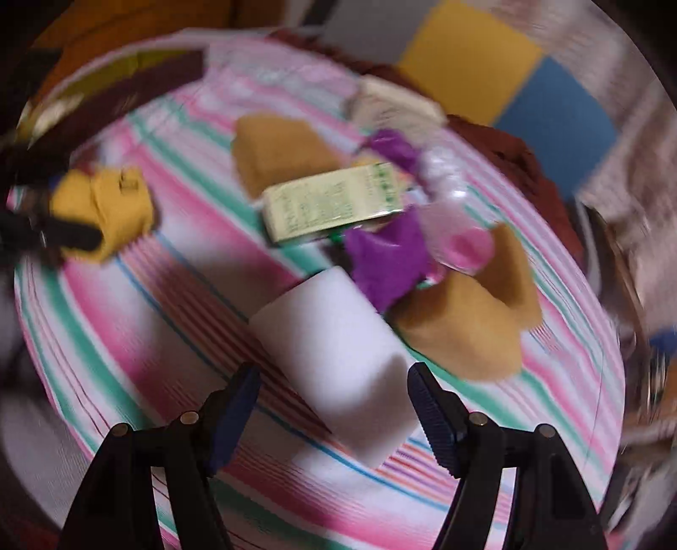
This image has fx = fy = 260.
Determine whether the white foam block is wider than 2 cm.
A) No
B) Yes
Answer: B
What distance separates the white foam block from the camera?
A) 11.3 cm
B) 7.6 cm
Answer: A
